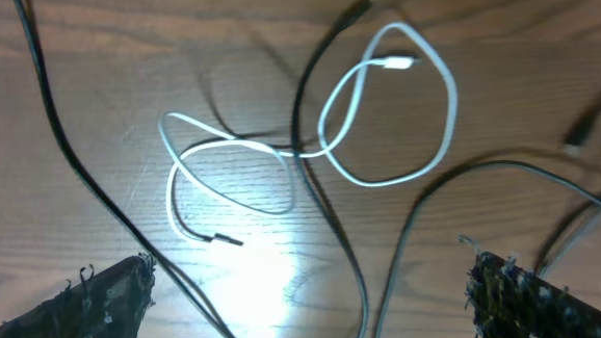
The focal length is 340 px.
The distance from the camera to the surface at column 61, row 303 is 70 mm.
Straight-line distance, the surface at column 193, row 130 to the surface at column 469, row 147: 214 mm.
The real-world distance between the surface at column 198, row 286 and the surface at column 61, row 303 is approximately 244 mm.
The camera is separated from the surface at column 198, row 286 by 299 mm.
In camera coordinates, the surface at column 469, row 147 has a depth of 264 mm.
